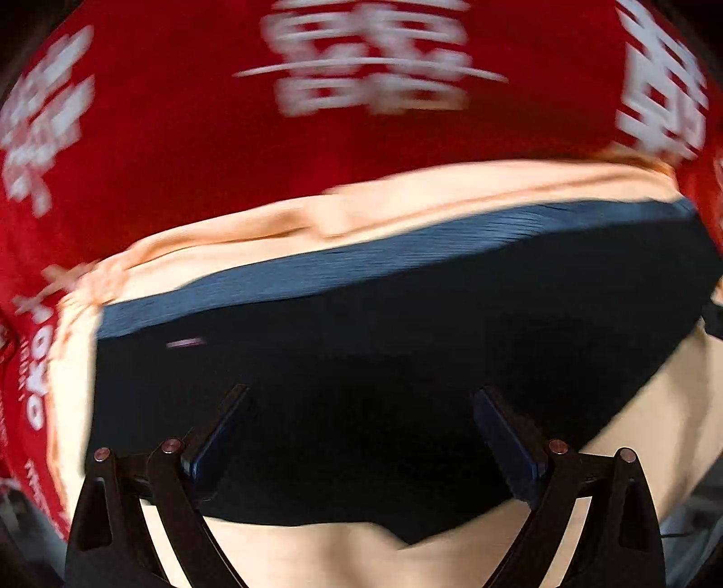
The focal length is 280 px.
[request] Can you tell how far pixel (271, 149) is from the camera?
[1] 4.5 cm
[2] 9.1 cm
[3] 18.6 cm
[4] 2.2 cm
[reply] 3
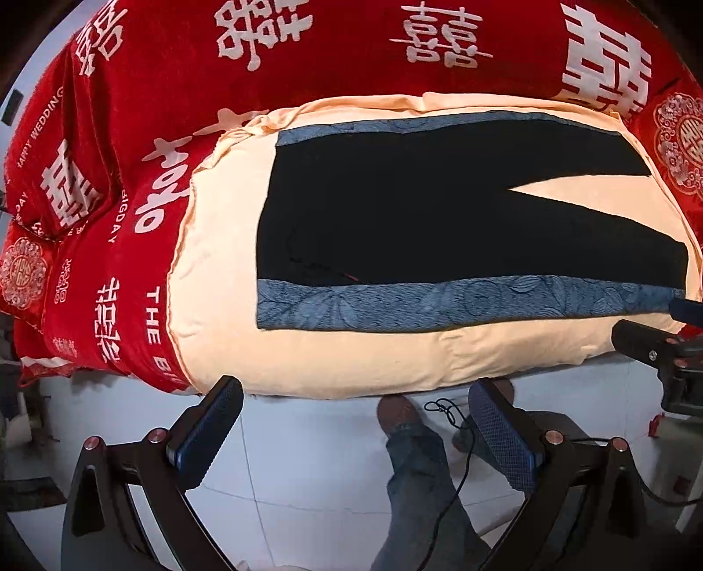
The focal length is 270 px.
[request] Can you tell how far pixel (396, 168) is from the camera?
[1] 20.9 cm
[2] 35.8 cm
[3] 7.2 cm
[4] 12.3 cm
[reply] 2
